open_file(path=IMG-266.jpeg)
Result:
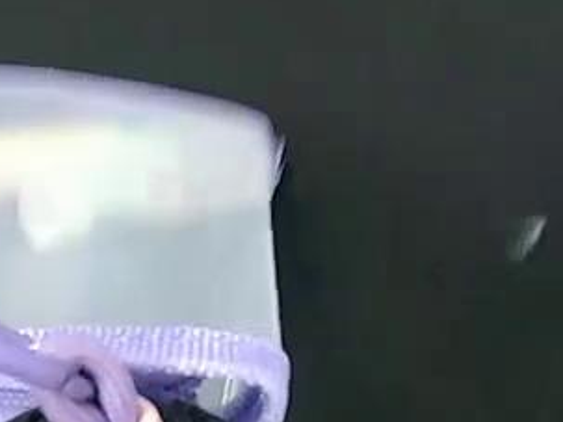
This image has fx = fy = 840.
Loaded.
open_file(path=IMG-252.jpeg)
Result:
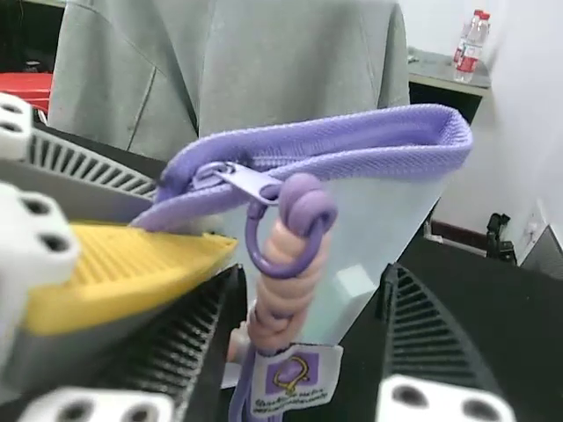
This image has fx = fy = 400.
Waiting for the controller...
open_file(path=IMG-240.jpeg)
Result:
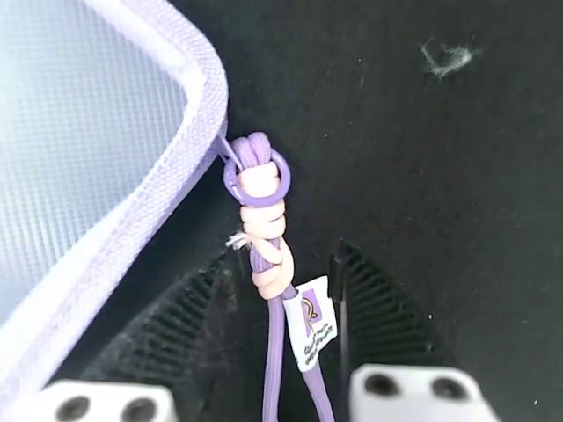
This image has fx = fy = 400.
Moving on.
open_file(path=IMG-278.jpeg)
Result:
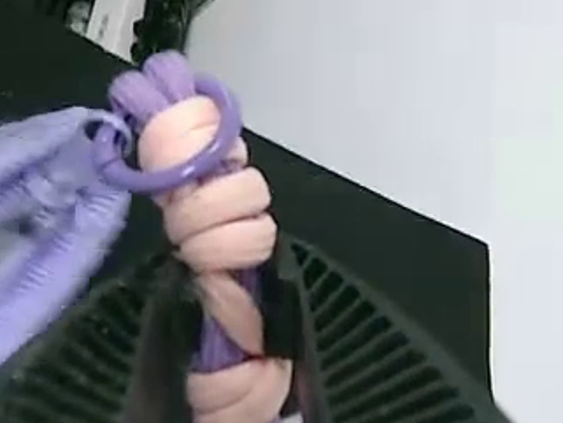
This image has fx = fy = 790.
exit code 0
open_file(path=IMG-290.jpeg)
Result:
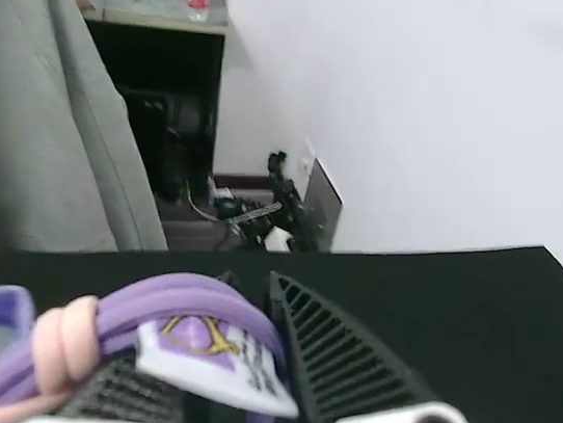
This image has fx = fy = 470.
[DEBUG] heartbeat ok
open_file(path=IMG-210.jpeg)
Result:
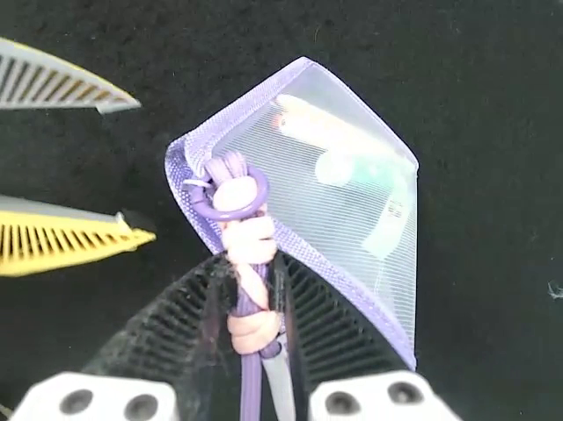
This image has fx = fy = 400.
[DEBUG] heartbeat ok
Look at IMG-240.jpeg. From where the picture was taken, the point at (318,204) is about 16.1 cm away.
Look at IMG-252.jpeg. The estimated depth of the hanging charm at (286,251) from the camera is 12.3 cm.
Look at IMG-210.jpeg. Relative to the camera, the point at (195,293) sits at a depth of 11.5 cm.
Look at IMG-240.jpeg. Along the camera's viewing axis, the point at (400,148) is 16.5 cm out.
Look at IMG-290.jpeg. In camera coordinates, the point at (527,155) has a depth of 65.2 cm.
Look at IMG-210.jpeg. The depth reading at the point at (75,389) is 7.6 cm.
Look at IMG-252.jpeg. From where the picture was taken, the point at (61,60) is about 59.5 cm away.
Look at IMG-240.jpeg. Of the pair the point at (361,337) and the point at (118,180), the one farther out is the point at (118,180).
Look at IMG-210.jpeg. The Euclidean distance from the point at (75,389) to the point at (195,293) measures 4.3 cm.
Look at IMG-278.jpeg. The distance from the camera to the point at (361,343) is 10.7 cm.
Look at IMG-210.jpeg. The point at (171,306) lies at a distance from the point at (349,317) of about 4.7 cm.
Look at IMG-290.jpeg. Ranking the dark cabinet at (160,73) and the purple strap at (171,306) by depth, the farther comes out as the dark cabinet.
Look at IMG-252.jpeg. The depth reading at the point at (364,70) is 55.7 cm.
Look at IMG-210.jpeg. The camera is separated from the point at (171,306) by 10.7 cm.
